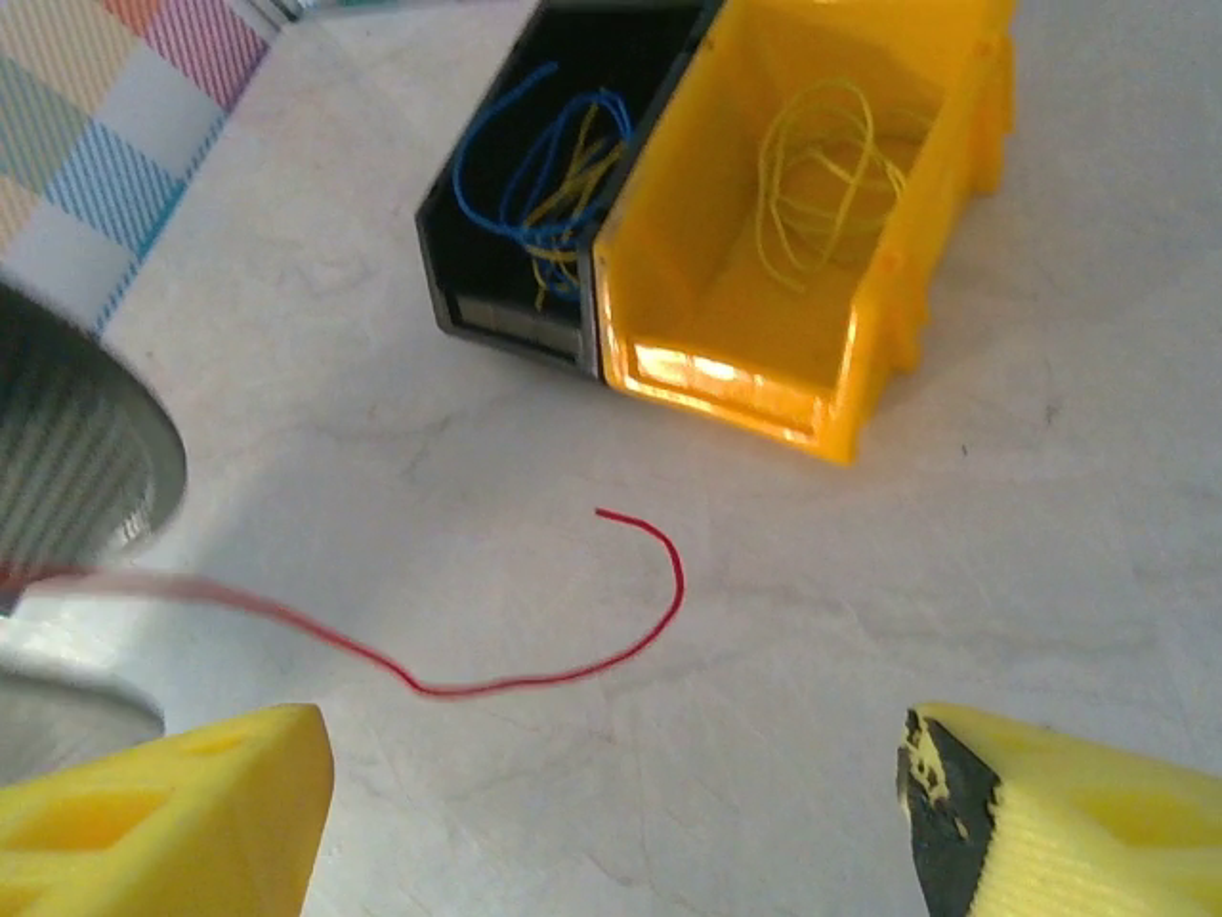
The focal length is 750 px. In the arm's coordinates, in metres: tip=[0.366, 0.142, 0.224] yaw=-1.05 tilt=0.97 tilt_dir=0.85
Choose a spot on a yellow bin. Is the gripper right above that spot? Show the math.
Yellow bin: at (802, 247)
Spot straight below the gripper: (865, 786)
Gap right in the picture ≈ 0.008 m (measured parallel to the ground, though from here the point appears left of the landing spot)
Gap up in the picture ≈ 0.231 m
Picture right, in the arm's axes = (cos(yaw), sin(yaw)) = (cos(-1.05), sin(-1.05)) = (0.498, -0.867)
Picture up, in the arm's axes = (-sin(yaw), cos(yaw)) = (0.867, 0.498)
Move = gap right × picture right + gap up × picture up = 0.008 × (0.498, -0.867) + 0.231 × (0.867, 0.498) = (0.204, 0.108) m
Goal = tip + move = (0.366, 0.142) + (0.204, 0.108) = (0.570, 0.250) m
Length of the move = √(0.204² + 0.108²) = 0.231 m
Lined up (within 0.02 m)? 0.231 ≥ 0.02, so no
